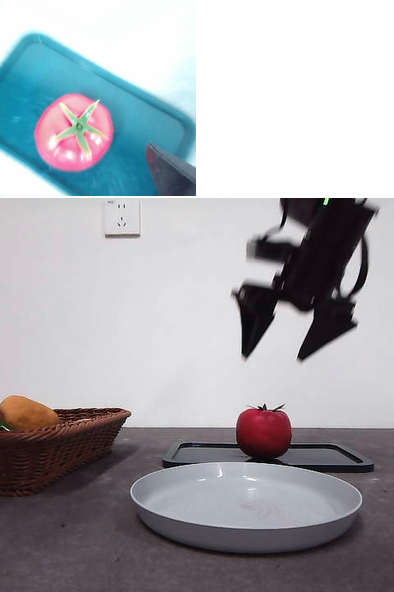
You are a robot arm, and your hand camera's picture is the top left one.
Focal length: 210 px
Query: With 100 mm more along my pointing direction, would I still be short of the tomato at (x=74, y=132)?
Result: No
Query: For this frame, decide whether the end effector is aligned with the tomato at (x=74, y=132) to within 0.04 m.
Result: Yes
